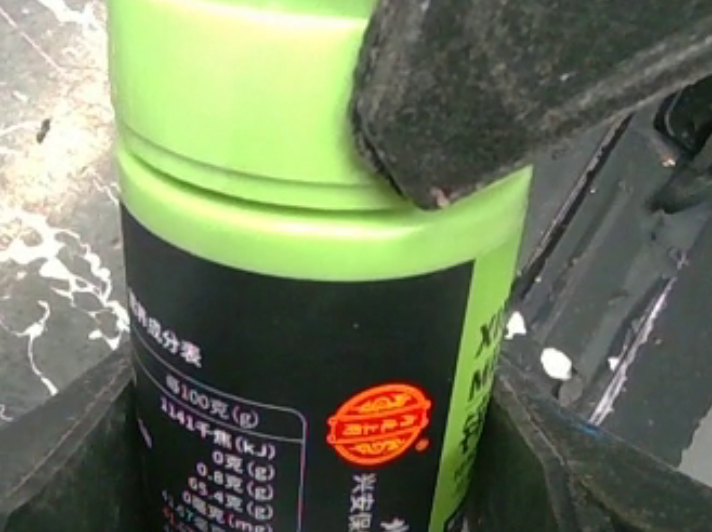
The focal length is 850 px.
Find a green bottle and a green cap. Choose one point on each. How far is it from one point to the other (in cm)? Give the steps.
Green bottle: at (319, 318), depth: about 9.2 cm
Green cap: at (236, 20), depth: about 7.8 cm
Gap in the image plane: about 2.9 cm
Depth gap = 9.2 - 7.8 = 1.4 cm
Total distance = sqrt(gap in the image plane^2 + depth gap^2) = sqrt(2.9^2 + 1.4^2) = 3.2 cm
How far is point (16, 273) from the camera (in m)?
0.36
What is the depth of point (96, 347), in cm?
37.2
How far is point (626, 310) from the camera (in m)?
0.43
